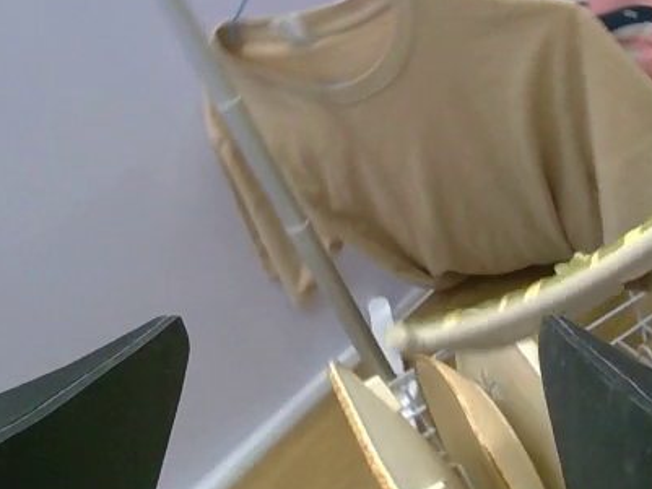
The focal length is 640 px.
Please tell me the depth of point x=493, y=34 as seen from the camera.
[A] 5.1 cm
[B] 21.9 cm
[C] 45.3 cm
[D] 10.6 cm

C

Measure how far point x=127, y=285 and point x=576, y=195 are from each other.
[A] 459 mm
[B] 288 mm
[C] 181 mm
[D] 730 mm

A

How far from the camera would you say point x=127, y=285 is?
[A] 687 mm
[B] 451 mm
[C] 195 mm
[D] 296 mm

A

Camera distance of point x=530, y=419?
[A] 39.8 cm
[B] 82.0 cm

A

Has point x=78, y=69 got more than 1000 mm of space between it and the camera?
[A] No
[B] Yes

A

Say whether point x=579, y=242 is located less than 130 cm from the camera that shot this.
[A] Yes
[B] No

A

